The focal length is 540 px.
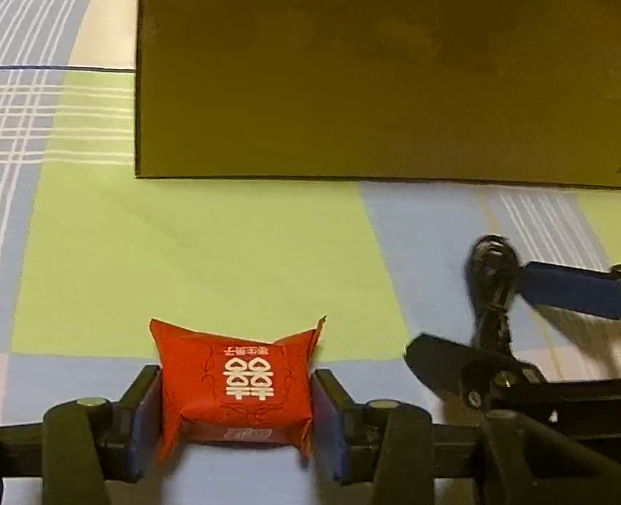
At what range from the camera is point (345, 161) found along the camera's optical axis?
0.244 m

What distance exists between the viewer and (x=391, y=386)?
7.61 inches

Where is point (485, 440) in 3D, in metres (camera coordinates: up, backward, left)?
(-0.034, -0.092, -0.033)

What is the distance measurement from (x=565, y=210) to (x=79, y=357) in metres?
0.266

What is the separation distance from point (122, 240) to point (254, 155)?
0.220ft

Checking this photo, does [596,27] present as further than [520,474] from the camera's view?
Yes

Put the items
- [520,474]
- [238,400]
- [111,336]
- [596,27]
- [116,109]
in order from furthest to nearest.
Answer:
[116,109]
[596,27]
[111,336]
[238,400]
[520,474]

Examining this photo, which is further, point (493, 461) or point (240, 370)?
point (240, 370)

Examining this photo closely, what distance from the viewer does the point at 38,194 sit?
20.5cm

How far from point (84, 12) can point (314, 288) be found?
0.235 metres

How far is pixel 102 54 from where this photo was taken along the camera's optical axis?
27.4 cm

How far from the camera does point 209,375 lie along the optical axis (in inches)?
5.66

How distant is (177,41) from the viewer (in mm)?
173

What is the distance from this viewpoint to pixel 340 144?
0.766ft

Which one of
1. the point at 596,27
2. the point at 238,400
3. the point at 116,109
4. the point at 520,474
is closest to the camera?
the point at 520,474

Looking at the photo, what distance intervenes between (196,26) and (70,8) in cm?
18.8

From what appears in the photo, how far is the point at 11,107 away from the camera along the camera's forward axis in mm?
233

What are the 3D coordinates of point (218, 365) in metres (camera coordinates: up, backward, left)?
(-0.031, -0.147, 0.025)

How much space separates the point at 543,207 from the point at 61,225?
0.248 meters

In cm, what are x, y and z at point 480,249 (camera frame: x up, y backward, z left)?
(0.1, -23.6, -7.7)

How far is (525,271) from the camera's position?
0.230 metres

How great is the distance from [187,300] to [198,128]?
0.224 ft

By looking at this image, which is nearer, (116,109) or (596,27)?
(596,27)
